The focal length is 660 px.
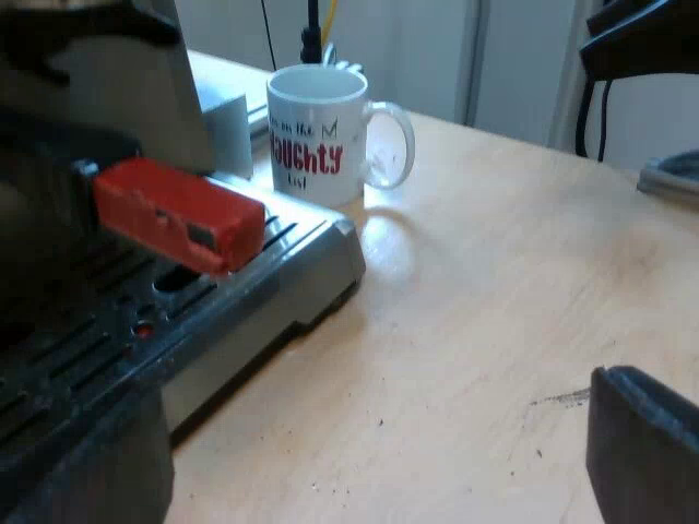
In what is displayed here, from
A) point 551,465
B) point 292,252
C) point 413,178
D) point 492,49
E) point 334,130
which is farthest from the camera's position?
point 492,49

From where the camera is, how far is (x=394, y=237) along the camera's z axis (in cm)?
51.8

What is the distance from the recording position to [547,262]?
495mm

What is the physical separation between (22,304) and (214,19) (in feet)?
4.542

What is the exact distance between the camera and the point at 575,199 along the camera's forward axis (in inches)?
22.69

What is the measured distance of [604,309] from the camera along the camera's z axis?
45.1 cm

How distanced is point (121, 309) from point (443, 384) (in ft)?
0.609

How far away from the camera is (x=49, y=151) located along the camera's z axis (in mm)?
189

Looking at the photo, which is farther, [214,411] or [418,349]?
[418,349]

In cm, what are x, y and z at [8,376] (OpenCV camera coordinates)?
(-16.4, 4.6, 31.2)

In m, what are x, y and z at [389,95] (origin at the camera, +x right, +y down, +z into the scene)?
(0.071, -0.422, 1.527)

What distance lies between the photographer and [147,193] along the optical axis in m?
0.178

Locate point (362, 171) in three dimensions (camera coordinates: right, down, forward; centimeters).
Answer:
(0.3, -9.0, 55.8)

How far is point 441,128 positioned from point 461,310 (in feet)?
1.002

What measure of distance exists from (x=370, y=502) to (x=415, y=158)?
1.263ft

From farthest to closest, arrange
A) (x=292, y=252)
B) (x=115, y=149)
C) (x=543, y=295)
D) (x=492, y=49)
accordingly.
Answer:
(x=492, y=49) > (x=543, y=295) > (x=292, y=252) > (x=115, y=149)

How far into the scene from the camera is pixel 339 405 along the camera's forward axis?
37.3 centimetres

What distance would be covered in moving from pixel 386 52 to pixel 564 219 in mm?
1039

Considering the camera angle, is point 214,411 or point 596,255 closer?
point 214,411

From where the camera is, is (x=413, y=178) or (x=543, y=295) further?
(x=413, y=178)

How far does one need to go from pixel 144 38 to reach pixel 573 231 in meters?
0.352

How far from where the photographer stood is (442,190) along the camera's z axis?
1.912ft

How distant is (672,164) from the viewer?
600mm
